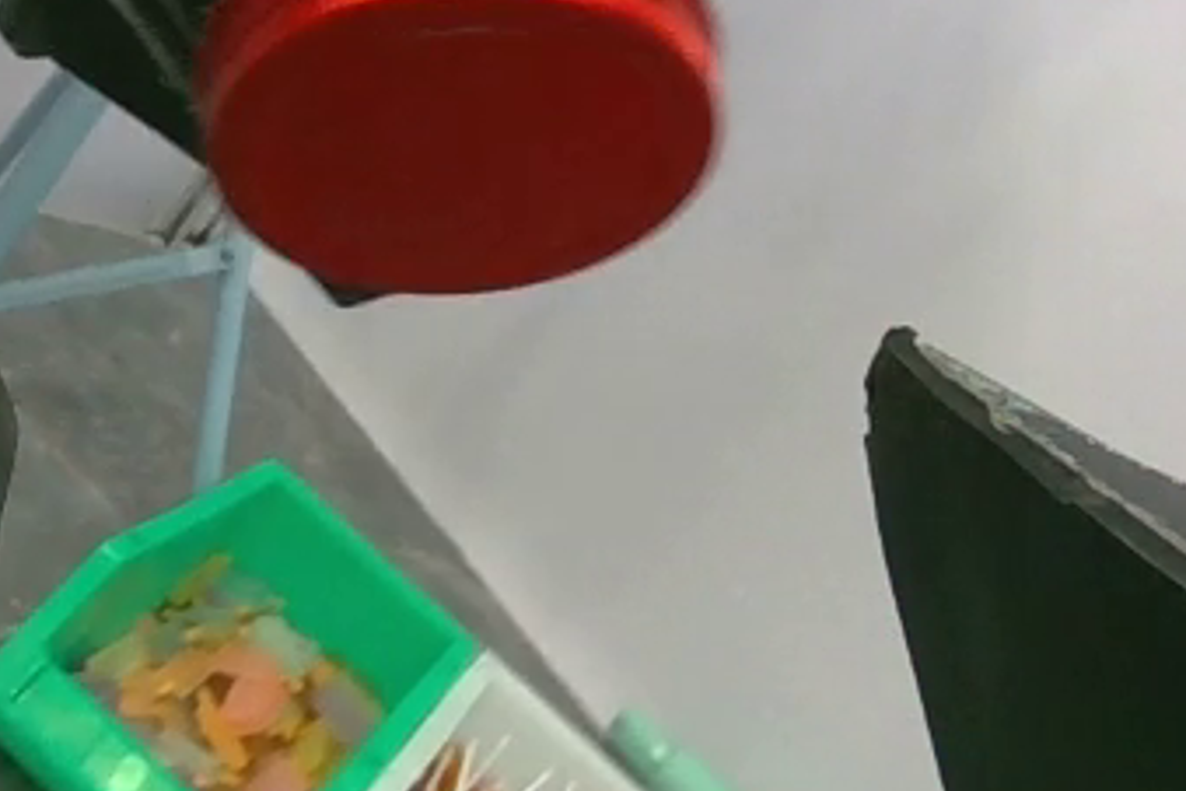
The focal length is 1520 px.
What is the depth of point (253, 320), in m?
0.98
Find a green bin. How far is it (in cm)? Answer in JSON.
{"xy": [257, 523], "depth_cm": 63.5}
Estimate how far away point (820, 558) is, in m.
0.80
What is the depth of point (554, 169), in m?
0.18
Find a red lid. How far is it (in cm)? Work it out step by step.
Position in the image: (453, 78)
Edge pixels: (197, 92), (715, 92)
Span in pixels = 715 − 197 = 518 px
Real span ≈ 5.9 cm
Depth = focal length × real span / span in pixels = 1520 × 5.9 / 518 = 17.3 cm
